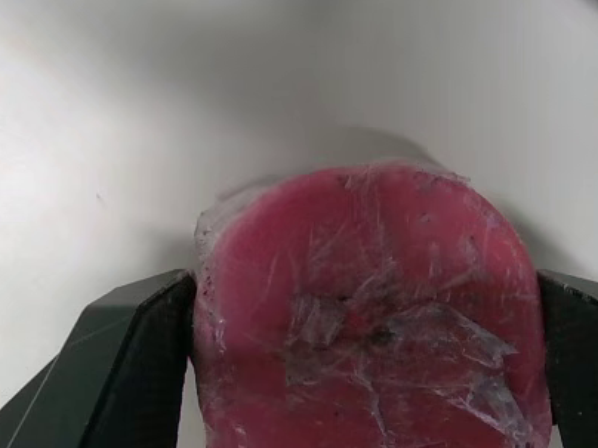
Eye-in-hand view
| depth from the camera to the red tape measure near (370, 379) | 9 cm |
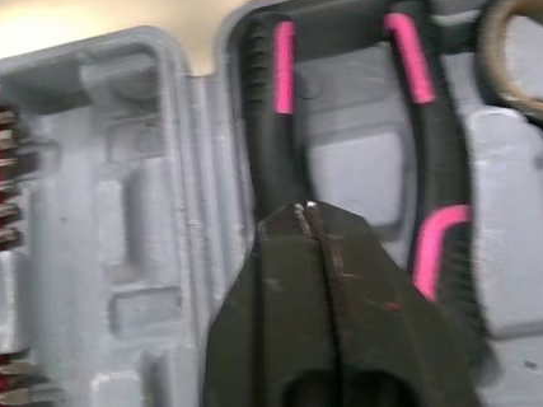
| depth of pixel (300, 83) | 15 cm |
